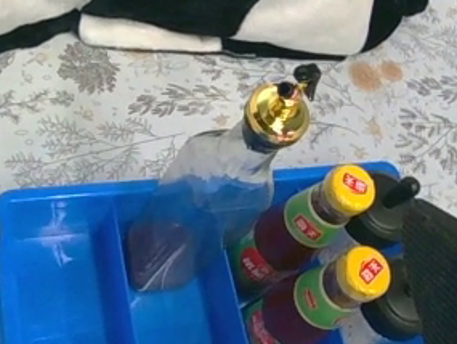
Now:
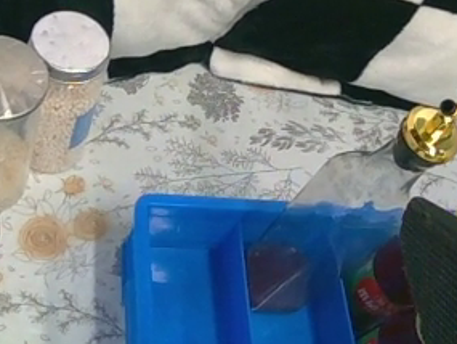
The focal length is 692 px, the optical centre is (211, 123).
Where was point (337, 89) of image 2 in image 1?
[218, 45]
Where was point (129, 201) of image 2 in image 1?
[0, 192]
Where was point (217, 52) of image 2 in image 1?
[85, 19]
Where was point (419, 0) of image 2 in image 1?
out of view
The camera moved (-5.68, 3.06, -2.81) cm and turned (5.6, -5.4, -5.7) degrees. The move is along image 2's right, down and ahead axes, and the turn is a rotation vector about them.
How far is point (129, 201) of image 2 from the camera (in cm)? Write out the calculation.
Same point in image 1: (0, 192)
Lens distortion: small
With the camera's turn undone = (0, 192) rotated by (-5.6, 5.4, 5.7) degrees = (58, 241)
Parallax in x = 58 - 129 = -71 px
Pixels from centre = 58 - 211 = -153 px
Depth = (focal length × move right - pixels from centre × move ahead) / parallax = (692 × (-5.68) - (-153) × (-2.81)) / (-71) = (-3930.56 - 429.93) / (-71) = -4360.49 / (-71) = 61.4 cm
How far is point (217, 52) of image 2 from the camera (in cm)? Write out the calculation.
Same point in image 1: (85, 19)
Lens distortion: small
With the camera's turn undone = (85, 19) rotated by (-5.6, 5.4, 5.7) degrees = (160, 80)
Parallax in x = 160 - 217 = -57 px
Pixels from centre = 160 - 211 = -51 px
Depth = (focal length × move right - pixels from centre × move ahead) / parallax = (692 × (-5.68) - (-51) × (-2.81)) / (-57) = (-3930.56 - 143.31) / (-57) = -4073.87 / (-57) = 71.5 cm
